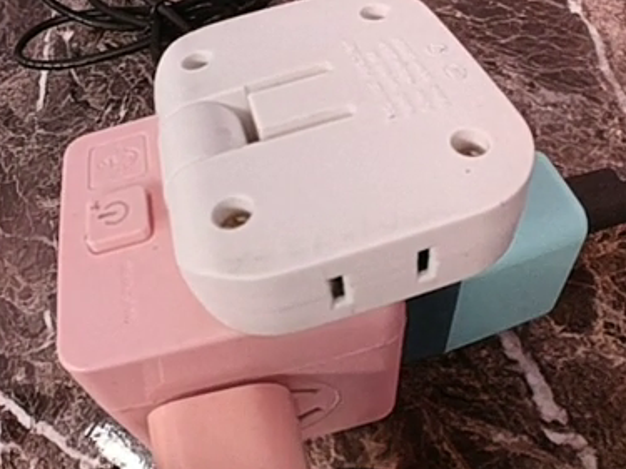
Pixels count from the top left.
**Question:** Suppose the white adapter is to be moved into the pink plug's column of the photo. Is the needed shift toward the left?
**Answer:** yes

**Question:** If you scanned the image starting at its right edge, which would you reach last, the pink plug or the white adapter?
**Answer:** the pink plug

